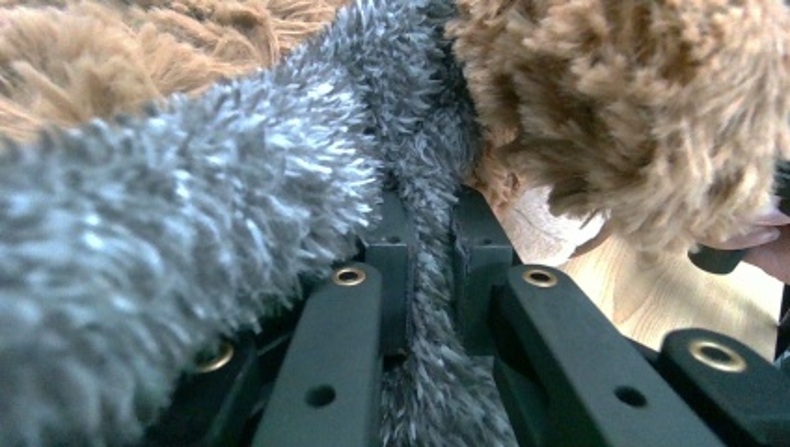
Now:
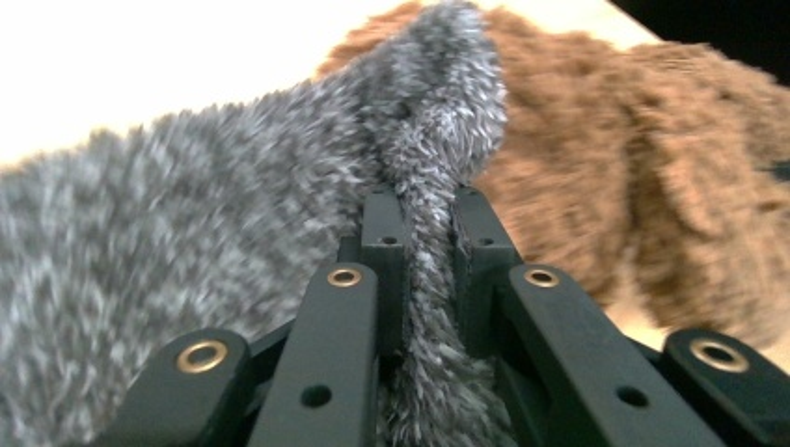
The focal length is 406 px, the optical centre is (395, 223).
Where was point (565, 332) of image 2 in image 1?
on the gripper
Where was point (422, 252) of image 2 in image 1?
moved
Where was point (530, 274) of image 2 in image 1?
on the gripper
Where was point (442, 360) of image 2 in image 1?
moved
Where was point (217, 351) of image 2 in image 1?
on the gripper
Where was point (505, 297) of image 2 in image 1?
on the gripper
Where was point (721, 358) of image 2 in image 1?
on the gripper
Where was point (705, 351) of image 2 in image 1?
on the gripper
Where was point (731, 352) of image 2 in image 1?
on the gripper
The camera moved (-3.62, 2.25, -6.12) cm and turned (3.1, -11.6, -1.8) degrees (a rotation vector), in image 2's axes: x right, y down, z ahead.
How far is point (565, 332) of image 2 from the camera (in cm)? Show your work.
In image 1: it moves with the camera, so can't triangulate
Estimated depth ≈ 6.1 cm
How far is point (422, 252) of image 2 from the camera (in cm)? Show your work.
In image 1: it moved, so can't triangulate
Estimated depth ≈ 9.4 cm
